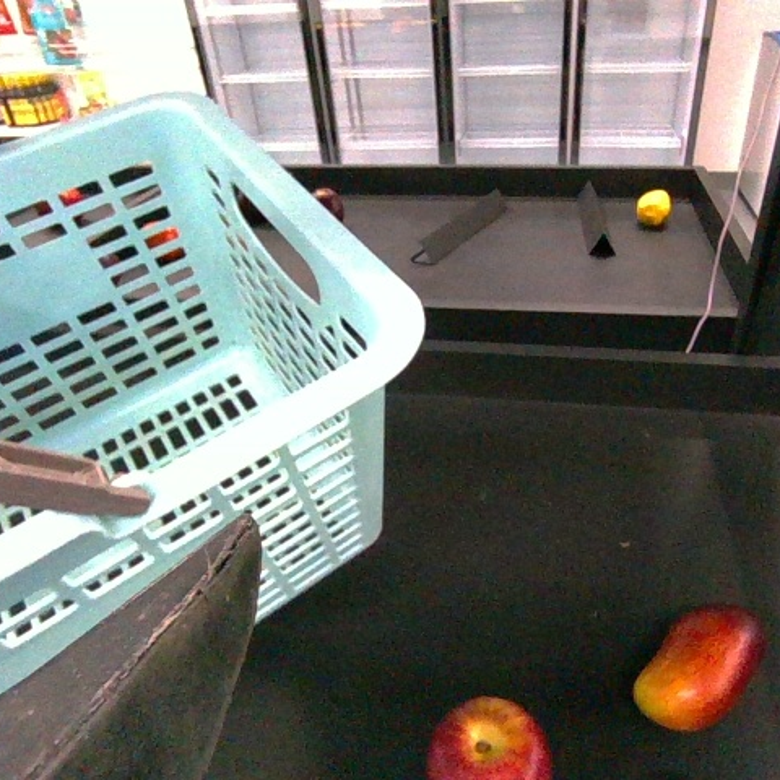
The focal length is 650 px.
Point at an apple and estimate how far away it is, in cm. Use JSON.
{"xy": [489, 740], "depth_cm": 41.3}
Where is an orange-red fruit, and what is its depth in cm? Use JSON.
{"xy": [699, 667], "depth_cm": 45.4}
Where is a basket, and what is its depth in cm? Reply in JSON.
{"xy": [329, 277], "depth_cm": 29.6}
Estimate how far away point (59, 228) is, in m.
0.390
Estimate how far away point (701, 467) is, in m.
0.716
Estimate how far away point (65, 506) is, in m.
0.207
